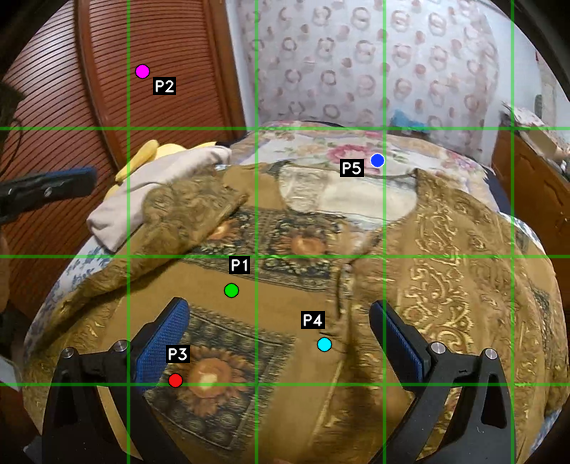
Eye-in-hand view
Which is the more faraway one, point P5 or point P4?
Point P5.
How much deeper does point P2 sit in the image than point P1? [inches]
15.2 in.
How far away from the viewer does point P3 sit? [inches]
4.5 in.
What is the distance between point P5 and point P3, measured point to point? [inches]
40.8 in.
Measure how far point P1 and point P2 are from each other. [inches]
36.8 in.
